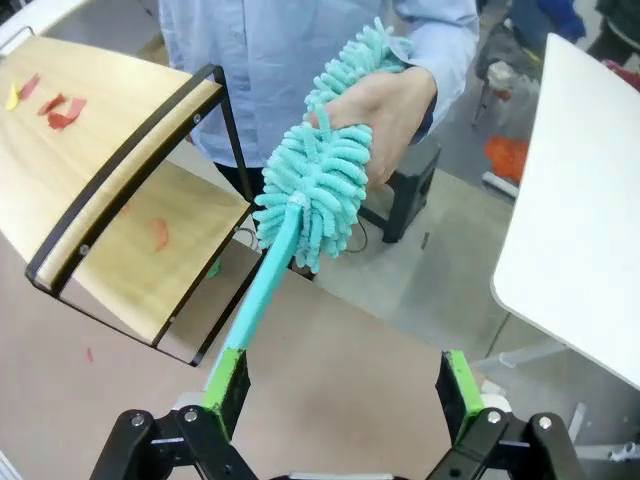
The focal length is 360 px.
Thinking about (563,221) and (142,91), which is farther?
(563,221)

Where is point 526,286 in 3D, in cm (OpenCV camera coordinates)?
(36.7, 6.8, 56.4)

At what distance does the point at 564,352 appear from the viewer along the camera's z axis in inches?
52.31

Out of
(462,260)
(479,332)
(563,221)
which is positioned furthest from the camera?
(462,260)

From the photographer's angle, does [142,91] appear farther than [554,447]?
Yes

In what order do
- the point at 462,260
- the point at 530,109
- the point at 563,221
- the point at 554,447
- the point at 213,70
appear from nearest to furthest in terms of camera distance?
the point at 554,447 → the point at 213,70 → the point at 563,221 → the point at 462,260 → the point at 530,109

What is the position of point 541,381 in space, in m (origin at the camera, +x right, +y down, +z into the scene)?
(0.962, 0.577, 1.280)

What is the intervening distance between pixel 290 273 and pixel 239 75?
308 mm

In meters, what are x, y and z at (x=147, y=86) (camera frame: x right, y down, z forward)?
(-0.146, -0.137, 0.261)

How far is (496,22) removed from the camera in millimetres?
1429

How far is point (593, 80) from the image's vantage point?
0.877 meters

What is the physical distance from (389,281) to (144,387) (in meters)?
1.152

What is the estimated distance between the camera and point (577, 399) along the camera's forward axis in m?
1.236

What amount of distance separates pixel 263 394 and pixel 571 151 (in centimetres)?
86.6

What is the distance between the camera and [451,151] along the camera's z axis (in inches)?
71.71

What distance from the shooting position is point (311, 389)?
485 millimetres

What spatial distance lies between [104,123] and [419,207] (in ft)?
4.458

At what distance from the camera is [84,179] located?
0.715 feet

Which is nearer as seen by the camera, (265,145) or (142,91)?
(142,91)

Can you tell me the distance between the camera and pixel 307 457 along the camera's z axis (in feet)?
1.456

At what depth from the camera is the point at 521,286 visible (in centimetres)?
56.4

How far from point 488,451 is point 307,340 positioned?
1.476 ft

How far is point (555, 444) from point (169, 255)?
39.8 centimetres
